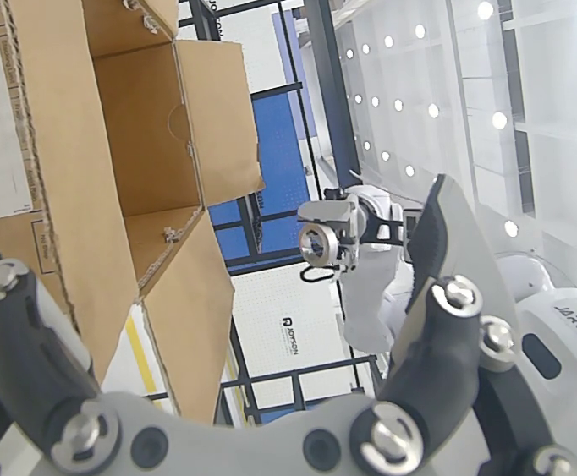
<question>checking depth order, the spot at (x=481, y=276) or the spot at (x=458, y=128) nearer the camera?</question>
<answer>spot at (x=481, y=276)</answer>
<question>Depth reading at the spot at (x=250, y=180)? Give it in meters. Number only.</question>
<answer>0.62</answer>
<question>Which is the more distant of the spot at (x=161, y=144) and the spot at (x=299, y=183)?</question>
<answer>spot at (x=299, y=183)</answer>
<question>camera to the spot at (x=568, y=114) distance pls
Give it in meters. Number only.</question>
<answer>4.48</answer>
